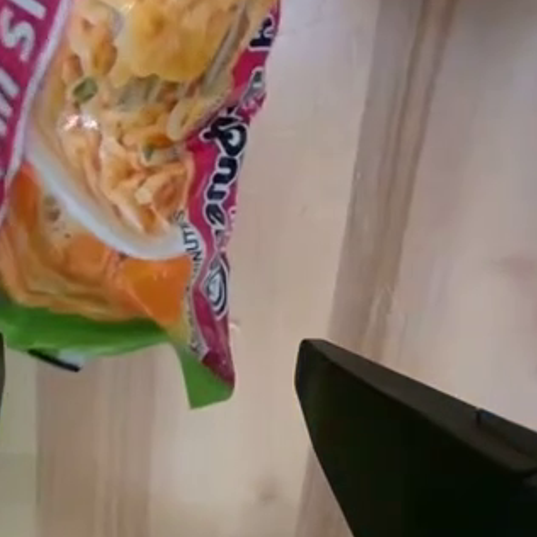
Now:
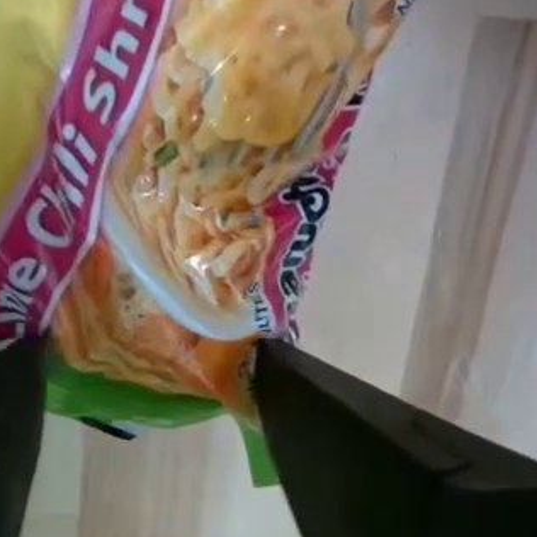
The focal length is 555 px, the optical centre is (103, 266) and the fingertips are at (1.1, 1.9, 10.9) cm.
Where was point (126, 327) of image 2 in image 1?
[56, 249]
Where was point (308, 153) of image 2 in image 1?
[218, 88]
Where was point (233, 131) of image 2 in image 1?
[146, 68]
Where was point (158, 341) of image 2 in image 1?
[88, 262]
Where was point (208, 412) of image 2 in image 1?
[147, 338]
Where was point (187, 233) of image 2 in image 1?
[113, 168]
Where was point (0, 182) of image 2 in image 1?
out of view
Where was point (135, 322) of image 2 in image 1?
[63, 243]
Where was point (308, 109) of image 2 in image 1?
[214, 46]
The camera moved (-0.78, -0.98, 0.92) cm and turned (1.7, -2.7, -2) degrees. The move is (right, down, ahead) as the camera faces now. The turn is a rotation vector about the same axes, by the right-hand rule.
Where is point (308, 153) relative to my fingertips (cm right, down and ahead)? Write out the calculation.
Same point in image 1: (218, 88)
Lens distortion: small
Without the rotation = (218, 88) rotated by (-1.7, 2.7, 2) degrees = (250, 109)
Shift in x = 250 - 308 = -58 px
Pixels from centre = 250 - 103 = 147 px
Depth = (focal length · move right - pixels from centre · move ahead) / shift = (555 · (-0.78) - 147 · 0.92) / (-58) = (-432.9 - 135.24) / (-58) = -568.14 / (-58) = 9.8 cm
Right of the camera = (x - centre x) · depth / focal length = (308 - 103) · 9.8 / 555 = 3.6 cm
Down from the camera = (y - centre y) · depth / focal length = (153 - 266) · 9.8 / 555 = -2.0 cm
Offset = (right, down, depth) - fingertips = (3.6, -2.0, 9.8) - (1.1, 1.9, 10.9) = (2.5, -3.9, -1.1) cm
Is that point where the fingertips would close? no
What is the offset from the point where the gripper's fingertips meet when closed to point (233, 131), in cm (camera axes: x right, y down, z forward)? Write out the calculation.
Same point in image 1: (146, 68)
Lens distortion: small
Without the rotation = (146, 68) rotated by (-1.7, 2.7, 2) degrees = (178, 87)
Shift in x = 178 - 233 = -55 px
Pixels from centre = 178 - 103 = 75 px
Depth = (focal length · move right - pixels from centre · move ahead) / shift = (555 · (-0.78) - 75 · 0.92) / (-55) = (-432.9 - 69) / (-55) = -501.9 / (-55) = 9.1 cm
Right of the camera = (x - centre x) · depth / focal length = (233 - 103) · 9.1 / 555 = 2.1 cm
Down from the camera = (y - centre y) · depth / focal length = (131 - 266) · 9.1 / 555 = -2.2 cm
Offset = (right, down, depth) - fingertips = (2.1, -2.2, 9.1) - (1.1, 1.9, 10.9) = (1.0, -4.1, -1.8) cm
Is that point where the fingertips would close? no
